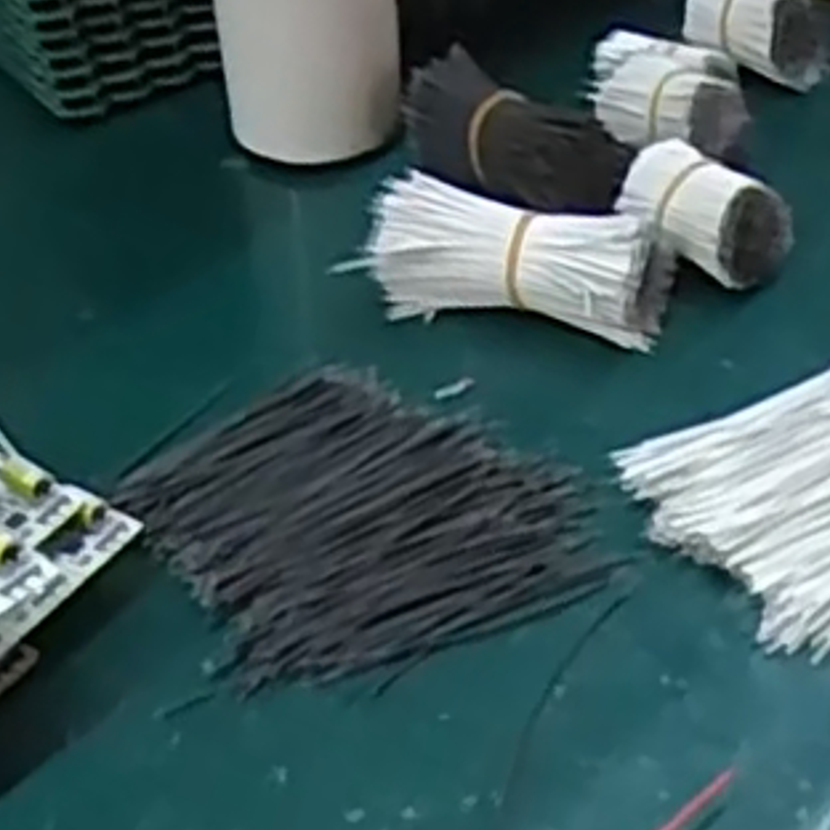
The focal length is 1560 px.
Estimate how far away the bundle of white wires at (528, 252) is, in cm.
49.2
